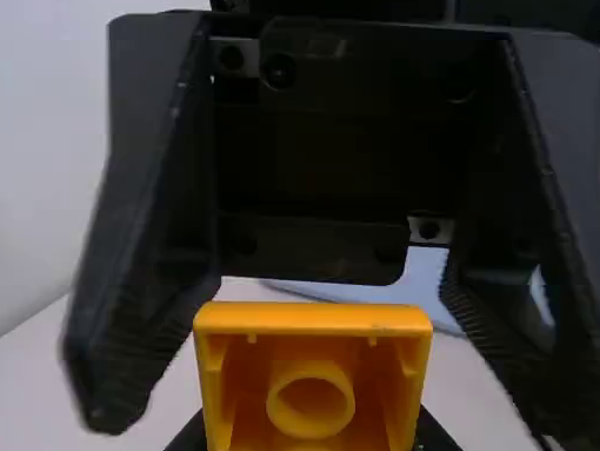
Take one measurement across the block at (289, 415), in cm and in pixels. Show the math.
Real size: about 3.3 cm
Edge pixels: (204, 415), (418, 415)
Size in pixels = 418 - 204 = 214 px
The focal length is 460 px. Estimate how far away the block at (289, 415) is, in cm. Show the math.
Distance from the camera = focal length * real size / size in pixels = 460 * 3.3 / 214 = 7.1 cm
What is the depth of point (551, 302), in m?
0.06
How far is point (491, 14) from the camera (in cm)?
15.4
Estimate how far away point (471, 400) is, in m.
0.45
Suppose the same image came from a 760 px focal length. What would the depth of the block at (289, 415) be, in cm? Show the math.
Distance from the camera = focal length * real size / size in pixels = 760 * 3.3 / 214 = 11.7 cm
